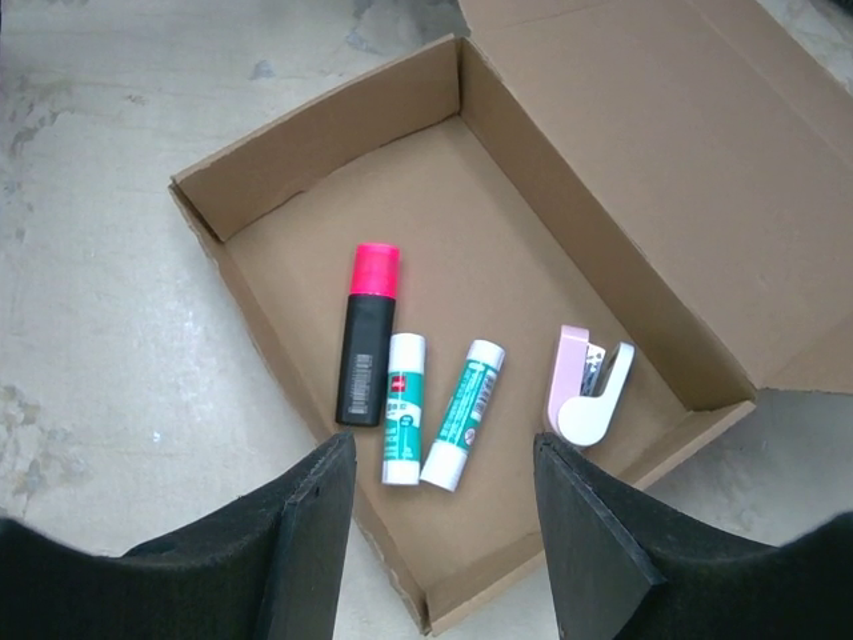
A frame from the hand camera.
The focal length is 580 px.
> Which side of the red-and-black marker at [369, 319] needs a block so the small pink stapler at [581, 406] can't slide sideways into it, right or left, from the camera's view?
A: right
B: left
A
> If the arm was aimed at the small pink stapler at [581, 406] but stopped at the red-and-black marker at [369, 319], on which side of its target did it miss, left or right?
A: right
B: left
B
